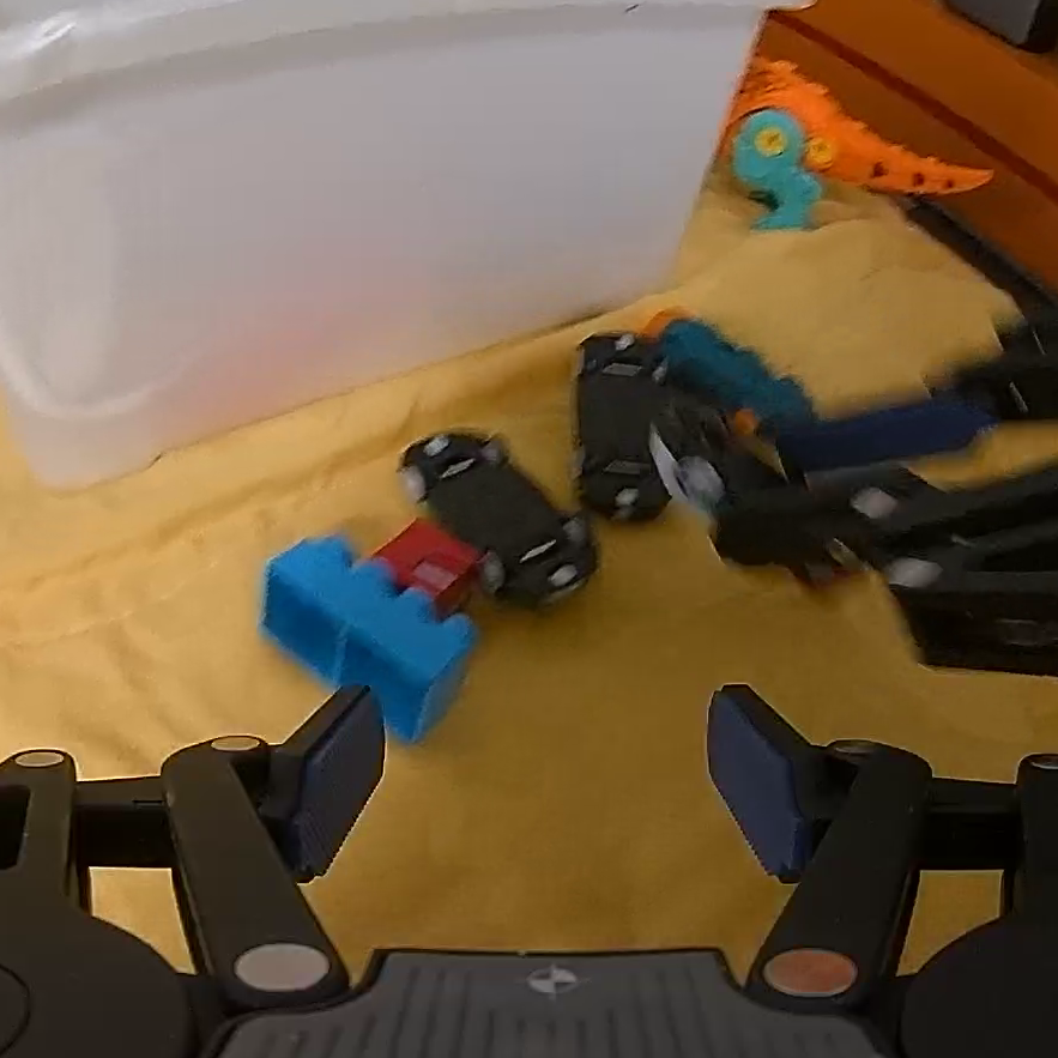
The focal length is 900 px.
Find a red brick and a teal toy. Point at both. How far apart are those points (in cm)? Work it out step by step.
Red brick: pixel (431, 562), depth ≈ 20.7 cm
Teal toy: pixel (731, 370), depth ≈ 27.2 cm
Difference in the image plane ≈ 10.1 cm
Depth difference = 27.2 - 20.7 = 6.5 cm
Distance = √(difference in the image plane² + depth difference²) = √(10.1² + 6.5²) = 12.0 cm
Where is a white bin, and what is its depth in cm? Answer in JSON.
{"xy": [330, 131], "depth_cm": 19.0}
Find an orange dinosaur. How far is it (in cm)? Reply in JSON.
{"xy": [833, 155], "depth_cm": 33.4}
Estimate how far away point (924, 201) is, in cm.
44.5
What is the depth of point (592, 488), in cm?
24.1
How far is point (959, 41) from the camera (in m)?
0.398
